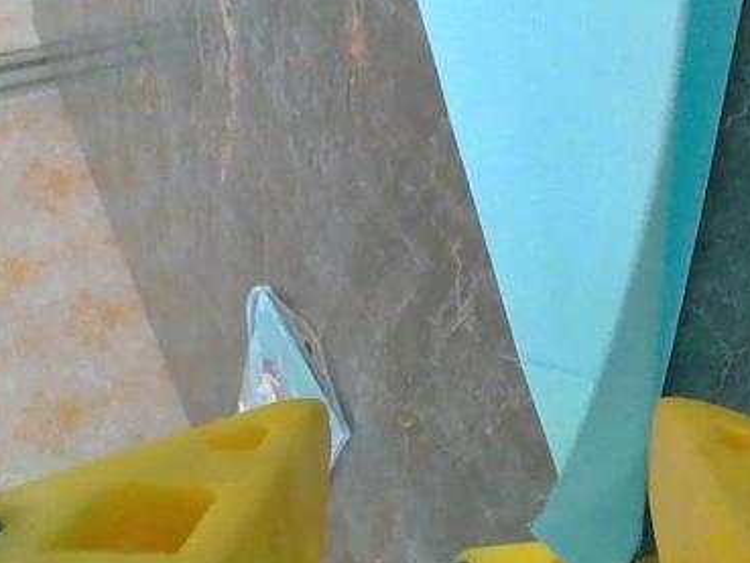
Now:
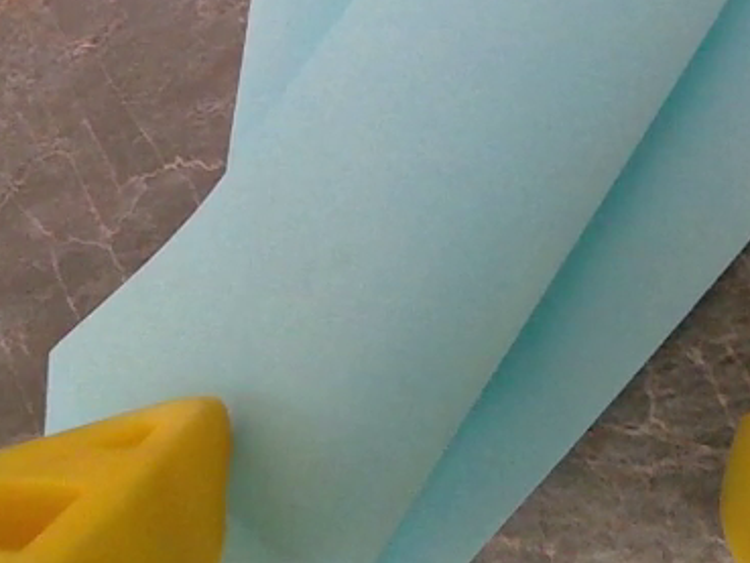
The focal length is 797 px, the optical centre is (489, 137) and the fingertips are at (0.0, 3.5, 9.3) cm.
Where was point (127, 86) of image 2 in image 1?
[415, 91]
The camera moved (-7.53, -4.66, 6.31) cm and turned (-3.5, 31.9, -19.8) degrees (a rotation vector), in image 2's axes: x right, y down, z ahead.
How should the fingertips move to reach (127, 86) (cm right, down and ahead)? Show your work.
Same point in image 1: (415, 91)
Lens distortion: small
Corrected for the turn = (415, 91) rotated by (3.5, -31.9, 19.8) degrees = (-69, -94)
Parallax in x = -69 - 127 = -196 px
Pixels from centre = -69 - 489 = -558 px
Depth = (focal length * move right - pixels from centre * move ahead) / parallax = (797 * (-7.53) - (-558) * 6.31) / (-196) = (-6001.41 - (-3520.98)) / (-196) = -2480.43 / (-196) = 12.7 cm
Right of the camera = (x - centre x) * depth / focal length = (127 - 489) * 12.7 / 797 = -5.8 cm
Down from the camera = (y - centre y) * depth / focal length = (86 - 137) * 12.7 / 797 = -0.8 cm
Offset = (right, down, depth) - fingertips = (-5.8, -0.8, 12.7) - (0.0, 3.5, 9.3) = (-5.8, -4.3, 3.4) cm
Would the fingertips close on that exact spot? no
